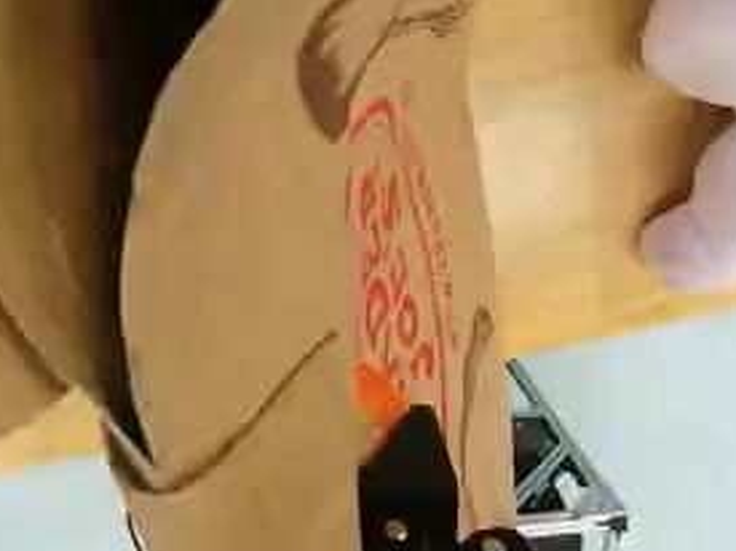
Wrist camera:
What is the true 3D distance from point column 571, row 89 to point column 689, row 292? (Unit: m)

0.20

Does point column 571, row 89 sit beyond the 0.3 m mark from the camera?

yep

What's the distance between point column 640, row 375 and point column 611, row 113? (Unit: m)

1.02

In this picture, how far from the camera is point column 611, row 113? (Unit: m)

0.48

